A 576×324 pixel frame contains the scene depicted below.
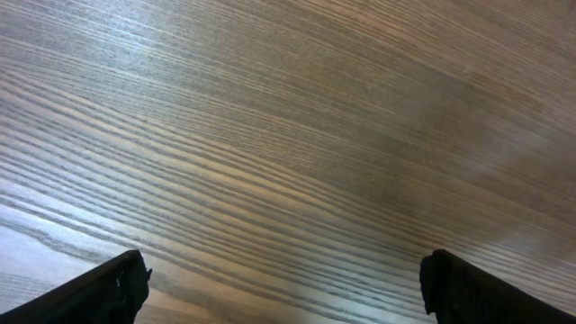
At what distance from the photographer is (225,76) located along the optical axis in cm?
22.3

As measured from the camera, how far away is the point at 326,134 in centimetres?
24.0

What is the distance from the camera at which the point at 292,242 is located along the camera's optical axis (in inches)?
9.98

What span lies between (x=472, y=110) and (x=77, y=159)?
32.6cm

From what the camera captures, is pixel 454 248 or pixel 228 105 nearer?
pixel 228 105

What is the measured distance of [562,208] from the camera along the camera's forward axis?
0.282 metres

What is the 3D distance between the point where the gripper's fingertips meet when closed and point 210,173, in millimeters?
155

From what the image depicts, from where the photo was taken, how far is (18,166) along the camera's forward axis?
21.6 cm

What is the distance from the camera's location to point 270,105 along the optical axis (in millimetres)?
231

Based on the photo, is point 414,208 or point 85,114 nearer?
point 85,114

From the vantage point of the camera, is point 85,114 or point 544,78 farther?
point 544,78

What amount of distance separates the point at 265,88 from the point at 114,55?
0.368 feet

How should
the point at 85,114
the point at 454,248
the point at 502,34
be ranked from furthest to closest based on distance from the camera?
the point at 454,248, the point at 502,34, the point at 85,114

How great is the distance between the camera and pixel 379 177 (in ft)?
0.829

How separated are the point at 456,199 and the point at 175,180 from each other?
0.809 ft

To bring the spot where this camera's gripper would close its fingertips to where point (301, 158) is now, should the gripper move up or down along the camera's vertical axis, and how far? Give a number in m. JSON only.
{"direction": "up", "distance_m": 0.037}

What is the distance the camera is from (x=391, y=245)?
0.266 m

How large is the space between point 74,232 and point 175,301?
9.9cm

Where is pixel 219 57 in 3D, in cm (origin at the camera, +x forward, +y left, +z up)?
(22.0, 5.3, 8.0)

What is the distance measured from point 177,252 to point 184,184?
0.191 feet

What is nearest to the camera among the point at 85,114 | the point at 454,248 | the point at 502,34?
the point at 85,114

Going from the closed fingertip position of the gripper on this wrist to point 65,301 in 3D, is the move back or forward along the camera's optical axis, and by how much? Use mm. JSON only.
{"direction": "back", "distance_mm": 32}

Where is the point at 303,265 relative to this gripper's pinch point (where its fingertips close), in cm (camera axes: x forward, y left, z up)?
(16.3, -1.3, -5.7)

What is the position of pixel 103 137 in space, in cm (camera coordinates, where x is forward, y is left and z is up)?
(22.0, 14.1, 1.9)

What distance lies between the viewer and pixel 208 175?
234mm

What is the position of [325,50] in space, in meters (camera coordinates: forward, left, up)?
(0.229, -0.028, 0.088)

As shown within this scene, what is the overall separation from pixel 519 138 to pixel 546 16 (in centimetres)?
10.3
